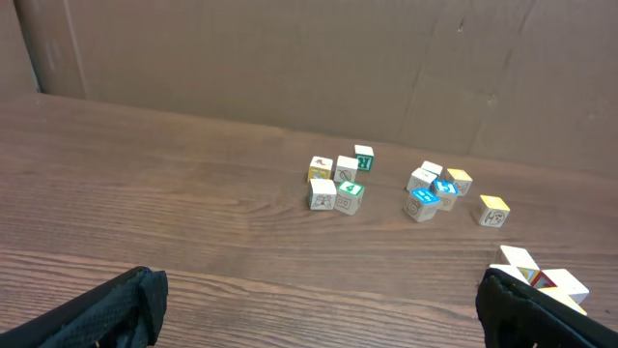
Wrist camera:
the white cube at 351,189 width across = 30 millimetres
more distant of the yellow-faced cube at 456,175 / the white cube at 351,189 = the yellow-faced cube
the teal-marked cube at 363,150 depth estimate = 508 millimetres
